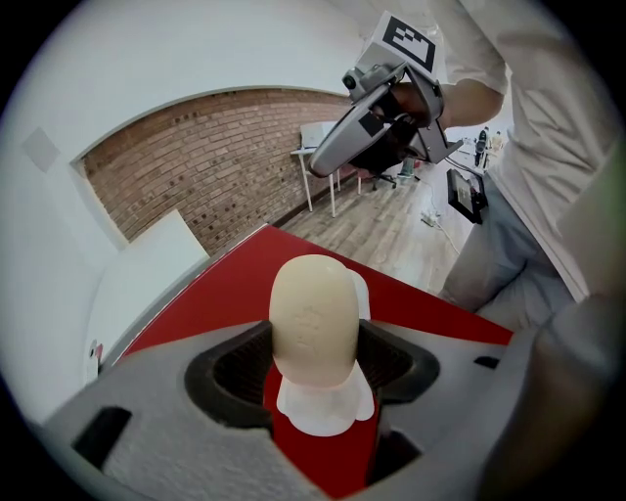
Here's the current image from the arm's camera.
Which is nearer to us in this shot, the surface at (193, 312) or the surface at (394, 314)?
a) the surface at (193, 312) b) the surface at (394, 314)

b) the surface at (394, 314)

Which is nearer to us in this shot, the surface at (428, 320) or the surface at (267, 348)?
a) the surface at (428, 320) b) the surface at (267, 348)

b) the surface at (267, 348)

Which is nearer to us in this shot, the surface at (209, 244) or the surface at (305, 140)?
a) the surface at (209, 244) b) the surface at (305, 140)

a) the surface at (209, 244)

Quick one: depth of the surface at (435, 167)?
a) 0.71 m b) 3.09 m c) 1.48 m

b) 3.09 m

Compute the norm of the vector from the surface at (193, 312) to the surface at (209, 244).
a) 2.47 m b) 1.24 m

b) 1.24 m

